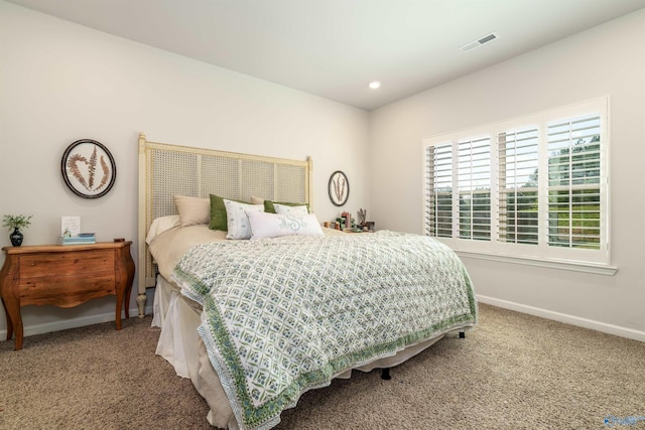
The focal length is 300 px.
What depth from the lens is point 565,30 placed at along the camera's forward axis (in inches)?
107

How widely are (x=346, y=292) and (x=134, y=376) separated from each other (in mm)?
1432

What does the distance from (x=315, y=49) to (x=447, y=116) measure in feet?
6.20

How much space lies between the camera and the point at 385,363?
1818 millimetres

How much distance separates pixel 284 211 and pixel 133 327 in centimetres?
170

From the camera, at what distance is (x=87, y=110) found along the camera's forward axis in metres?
2.72

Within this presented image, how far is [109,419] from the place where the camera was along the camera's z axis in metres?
1.45

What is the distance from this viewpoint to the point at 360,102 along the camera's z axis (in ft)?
14.9

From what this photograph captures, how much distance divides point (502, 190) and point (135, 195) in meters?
3.85

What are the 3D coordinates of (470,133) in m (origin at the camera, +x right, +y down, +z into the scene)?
(1.78, -0.98, 3.59)

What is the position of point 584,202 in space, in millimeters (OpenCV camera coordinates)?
(2375, -110, 2703)

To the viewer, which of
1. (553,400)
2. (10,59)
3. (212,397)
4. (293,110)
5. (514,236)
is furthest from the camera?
(293,110)

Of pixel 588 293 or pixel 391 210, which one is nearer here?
pixel 588 293

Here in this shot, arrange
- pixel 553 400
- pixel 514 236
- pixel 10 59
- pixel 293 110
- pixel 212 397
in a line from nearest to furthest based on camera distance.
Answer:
1. pixel 212 397
2. pixel 553 400
3. pixel 10 59
4. pixel 514 236
5. pixel 293 110

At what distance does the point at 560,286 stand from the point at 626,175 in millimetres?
1116

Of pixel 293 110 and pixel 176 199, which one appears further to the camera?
pixel 293 110

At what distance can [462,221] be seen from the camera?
3680 millimetres

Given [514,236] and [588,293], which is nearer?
[588,293]

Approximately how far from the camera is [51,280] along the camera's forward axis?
2271 millimetres

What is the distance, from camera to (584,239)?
2.72 metres

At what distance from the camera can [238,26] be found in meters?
2.68

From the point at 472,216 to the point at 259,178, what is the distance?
261 cm

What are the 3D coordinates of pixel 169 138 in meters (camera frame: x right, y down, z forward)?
(-1.61, -0.81, 3.13)
